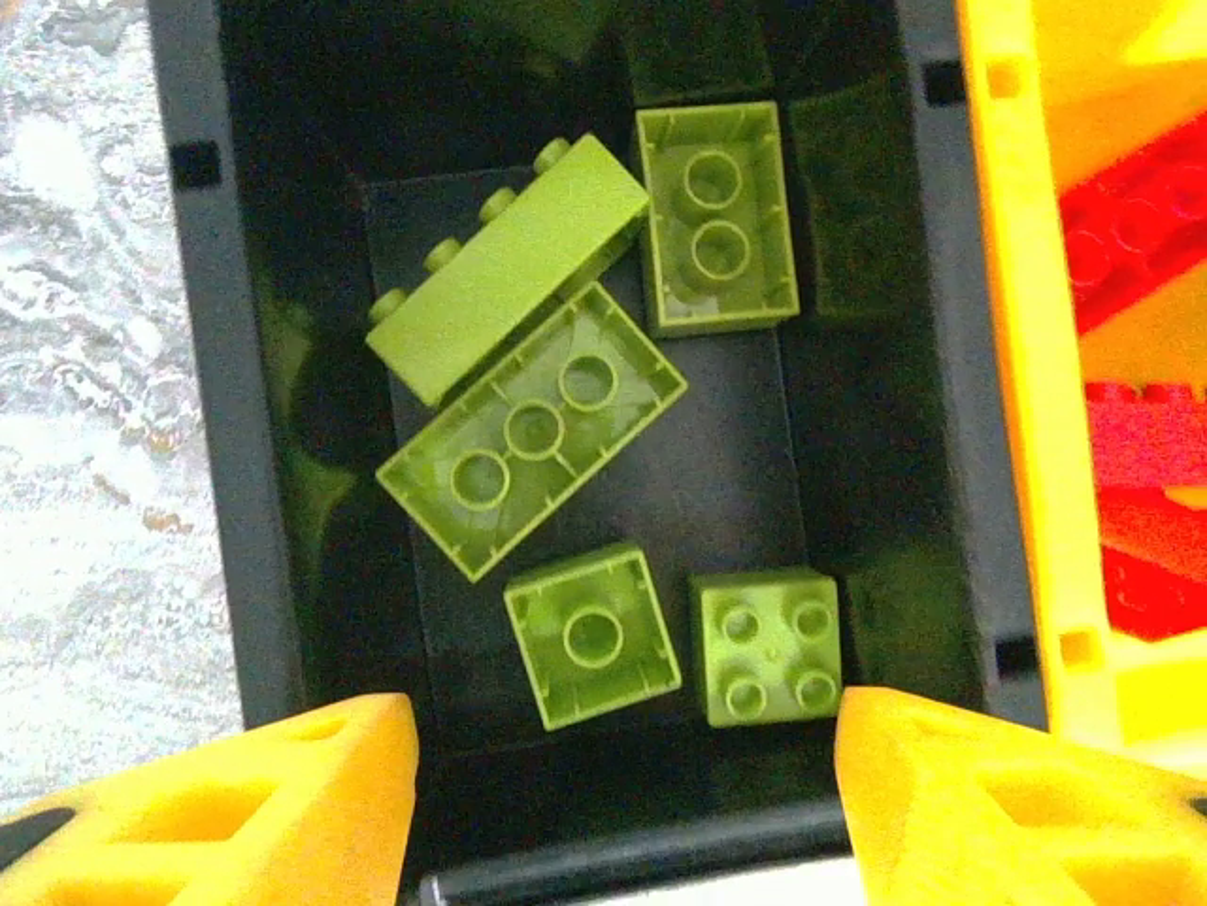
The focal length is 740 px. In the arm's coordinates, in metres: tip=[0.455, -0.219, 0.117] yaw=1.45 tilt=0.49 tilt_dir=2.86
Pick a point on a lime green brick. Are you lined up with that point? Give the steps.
Lime green brick: pixel (589, 623)
Going straight down, the gripper lands at: (595, 625)
Offset right in the image ≈ -0.001 m
Offset up in the image ≈ 0.001 m
Image right, in the arm's axes = (cos(yaw), sin(yaw)) = (cos(1.45), sin(1.45)) = (0.121, 0.993)
Image up, in the arm's axes = (-sin(yaw), cos(yaw)) = (-0.993, 0.121)
Move = offset right × image right + offset up × image up = -0.001 × (0.121, 0.993) + 0.001 × (-0.993, 0.121) = (-0.001, -0.001) m
Target = tip + move = (0.455, -0.219) + (-0.001, -0.001) = (0.454, -0.220) m
Length of the move = √((-0.001)² + (-0.001)²) = 0.001 m
Lined up (within 0.02 m)? 0.001 < 0.02, so yes
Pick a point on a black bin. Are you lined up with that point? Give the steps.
Black bin: pixel (342, 133)
Going straight down, the gripper lands at: (595, 625)
Offset right in the image ≈ -0.053 m
Offset up in the image ≈ 0.103 m
Image right, in the arm's axes = (cos(yaw), sin(yaw)) = (cos(1.45), sin(1.45)) = (0.121, 0.993)
Image up, in the arm's axes = (-sin(yaw), cos(yaw)) = (-0.993, 0.121)
Move = offset right × image right + offset up × image up = -0.053 × (0.121, 0.993) + 0.103 × (-0.993, 0.121) = (-0.109, -0.040) m
Target = tip + move = (0.455, -0.219) + (-0.109, -0.040) = (0.346, -0.259) m
Length of the move = √((-0.109)² + (-0.040)²) = 0.116 m
Lined up (within 0.02 m)? 0.116 ≥ 0.02, so no
